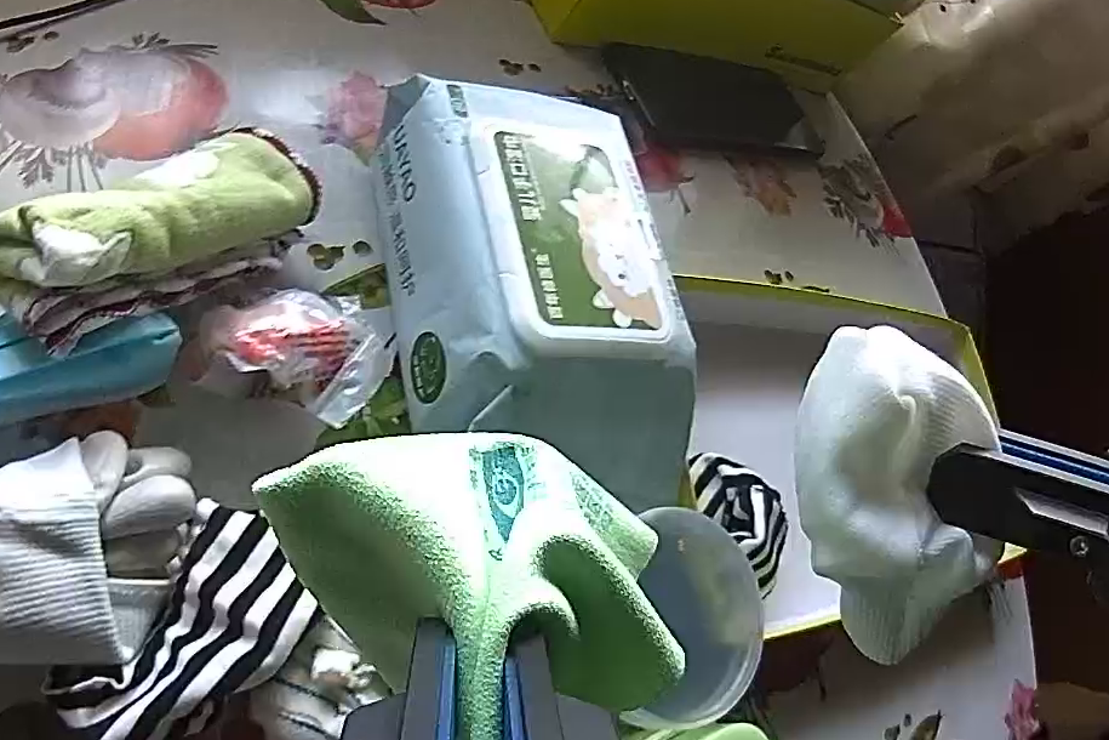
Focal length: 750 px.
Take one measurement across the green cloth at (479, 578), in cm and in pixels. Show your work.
True span ≈ 5.7 cm
Opposite edges: (352, 636), (628, 511)
Span in pixels = √((628 - 352)² + (636 - 511)²) = 303 px
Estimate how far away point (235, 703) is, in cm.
22.0
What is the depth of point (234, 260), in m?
0.236
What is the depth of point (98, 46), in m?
0.270
